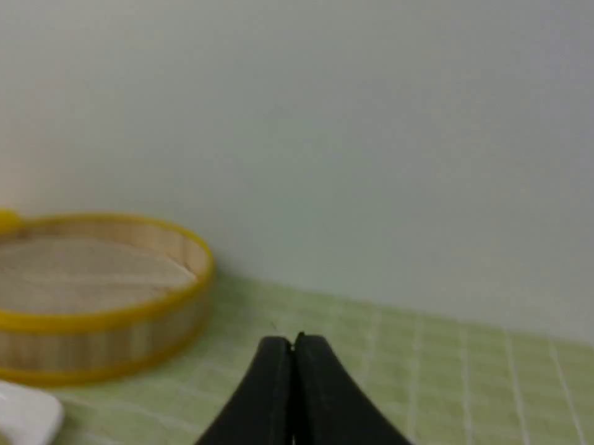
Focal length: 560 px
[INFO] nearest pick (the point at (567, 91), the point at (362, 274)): The point at (567, 91).
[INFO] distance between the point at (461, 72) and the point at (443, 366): 28.9 cm.
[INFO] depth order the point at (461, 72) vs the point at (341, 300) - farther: The point at (341, 300).
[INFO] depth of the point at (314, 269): 67.7 cm.
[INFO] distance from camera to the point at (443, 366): 55.7 cm.
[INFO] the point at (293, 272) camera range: 68.5 cm.
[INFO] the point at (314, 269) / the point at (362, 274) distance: 5.8 cm.
